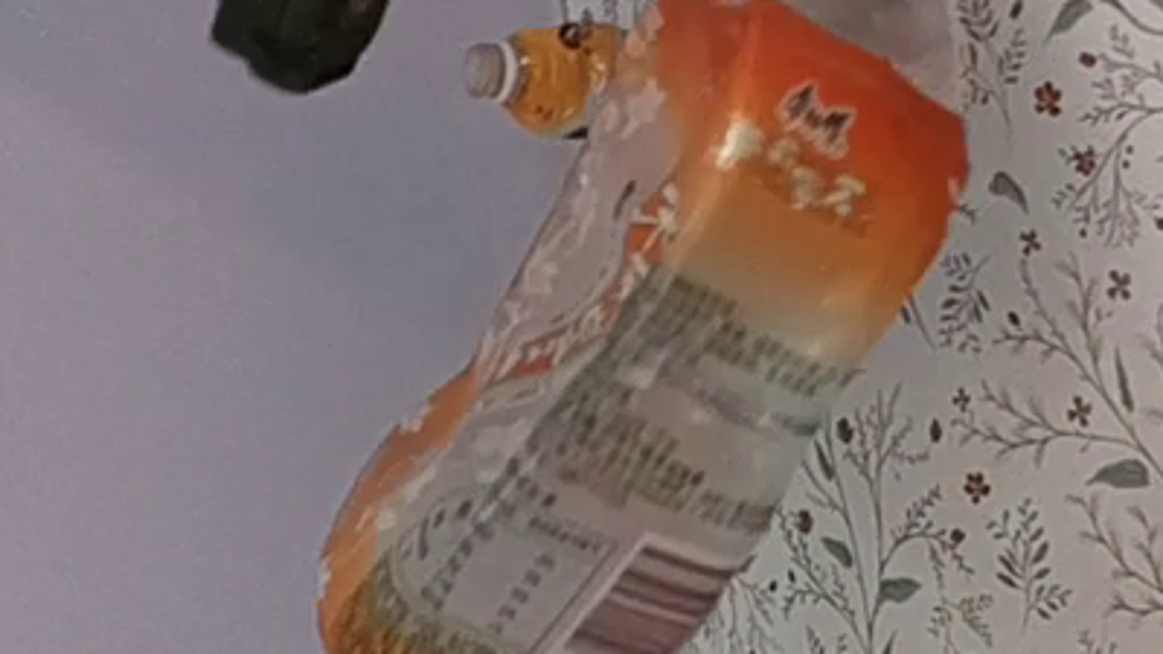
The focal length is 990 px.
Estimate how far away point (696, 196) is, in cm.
11.4
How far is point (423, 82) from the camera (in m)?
0.785
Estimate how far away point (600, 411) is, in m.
0.124
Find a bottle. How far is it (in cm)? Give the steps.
Position in the image: (548, 74)
Edges: (543, 30), (543, 135)
Size in the image = 135 - 30 = 105 px
Actual size ≈ 5.1 cm
Depth = focal length * actual size / size in the image = 990 * 5.1 / 105 = 48.1 cm
